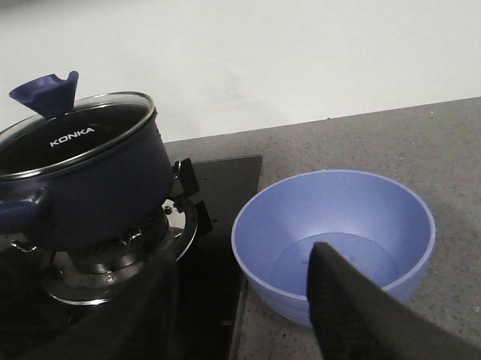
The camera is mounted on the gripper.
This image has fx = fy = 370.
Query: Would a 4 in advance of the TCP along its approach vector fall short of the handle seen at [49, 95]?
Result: yes
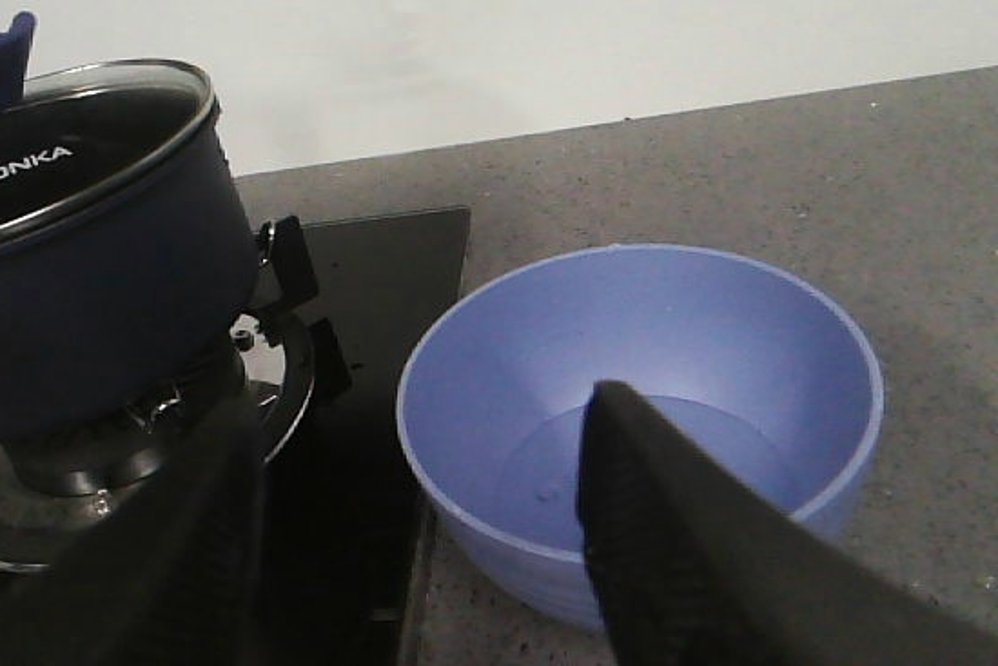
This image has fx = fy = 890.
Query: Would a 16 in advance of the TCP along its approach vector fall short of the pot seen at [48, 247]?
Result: no
